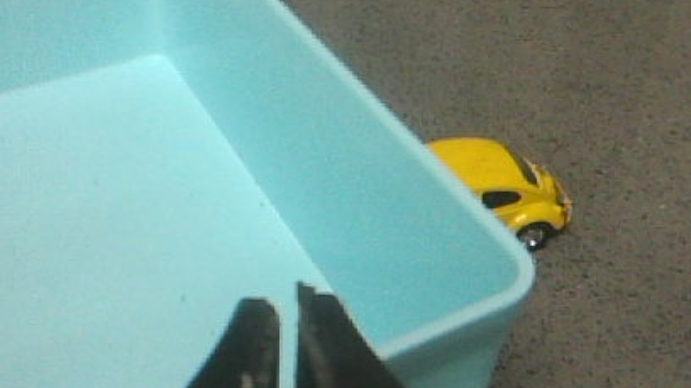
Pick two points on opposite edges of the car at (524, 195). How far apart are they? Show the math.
Real size ≈ 5.7 cm
Opposite edges: (467, 138), (561, 231)
Size in pixels = √((561 - 467)² + (231 - 138)²) = 132 px
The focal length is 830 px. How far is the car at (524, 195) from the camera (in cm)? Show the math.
Distance = focal length × real size / size in pixels = 830 × 5.7 / 132 = 35.8 cm
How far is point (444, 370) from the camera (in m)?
0.218
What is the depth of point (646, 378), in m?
0.316
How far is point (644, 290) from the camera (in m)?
0.350
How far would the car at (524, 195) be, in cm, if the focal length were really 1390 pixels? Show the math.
Distance = focal length × real size / size in pixels = 1390 × 5.7 / 132 = 60.0 cm
